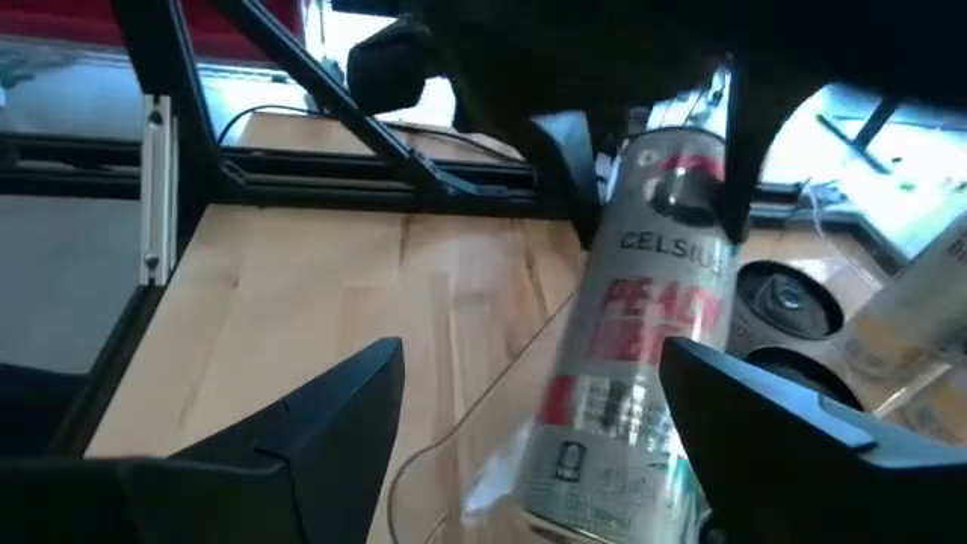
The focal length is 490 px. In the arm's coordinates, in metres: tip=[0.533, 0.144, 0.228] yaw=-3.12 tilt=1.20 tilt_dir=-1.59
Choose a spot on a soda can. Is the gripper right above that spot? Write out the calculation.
Soda can: at (901, 337)
Spot straight below the gripper: below the image
Gap right in the image ≈ 0.344 m
Gap up in the image ≈ 0.191 m
Image right, in the arm's axes = (cos(yaw), sin(yaw)) = (cos(-3.12), sin(-3.12)) = (-1.000, -0.022)
Image up, in the arm's axes = (-sin(yaw), cos(yaw)) = (0.022, -1.000)
Move = gap right * image right + gap up * image up = 0.344 * (-1.000, -0.022) + 0.191 * (0.022, -1.000) = (-0.340, -0.199) m
Target = tip + move = (0.533, 0.144) + (-0.340, -0.199) = (0.193, -0.055) m
Distance to move = sqrt((-0.340)^2 + (-0.199)^2) = 0.394 m
Lined up (within 0.02 m)? 0.394 >= 0.02, so no
